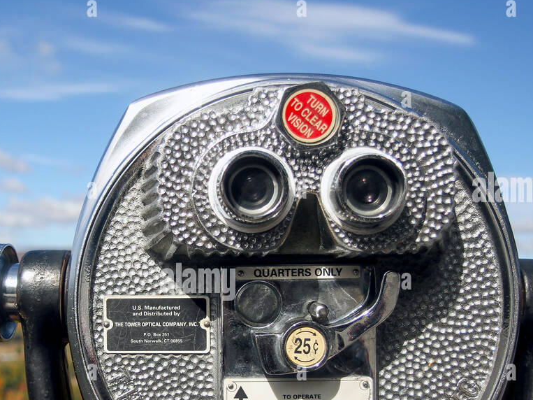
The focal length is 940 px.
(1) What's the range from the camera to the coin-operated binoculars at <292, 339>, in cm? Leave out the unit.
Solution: 52.2
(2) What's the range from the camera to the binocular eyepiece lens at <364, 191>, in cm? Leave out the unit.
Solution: 51.8
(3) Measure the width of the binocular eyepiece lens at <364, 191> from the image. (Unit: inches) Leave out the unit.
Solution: 1.8
